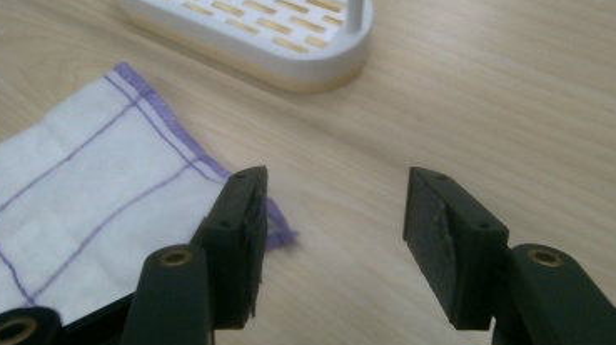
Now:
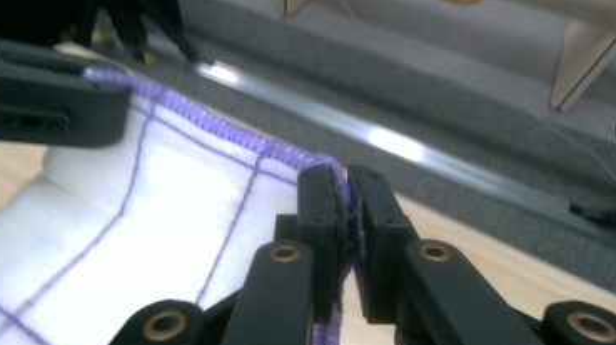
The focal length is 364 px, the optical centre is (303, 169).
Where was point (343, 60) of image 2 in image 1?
out of view
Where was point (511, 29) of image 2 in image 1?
out of view
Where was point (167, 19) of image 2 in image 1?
out of view
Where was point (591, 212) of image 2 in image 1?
out of view
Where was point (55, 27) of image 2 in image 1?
out of view
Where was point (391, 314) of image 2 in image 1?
on the gripper
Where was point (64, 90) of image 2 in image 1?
moved
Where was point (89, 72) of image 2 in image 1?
moved
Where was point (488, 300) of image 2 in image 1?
on the gripper
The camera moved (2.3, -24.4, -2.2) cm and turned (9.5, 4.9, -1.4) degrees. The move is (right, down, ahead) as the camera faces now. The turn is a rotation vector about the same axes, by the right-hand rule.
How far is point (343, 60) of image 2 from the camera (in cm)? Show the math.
In image 1: out of view, so can't triangulate
Depth ≈ 145.1 cm
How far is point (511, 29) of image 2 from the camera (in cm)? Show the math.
In image 1: out of view, so can't triangulate
Depth ≈ 160.4 cm
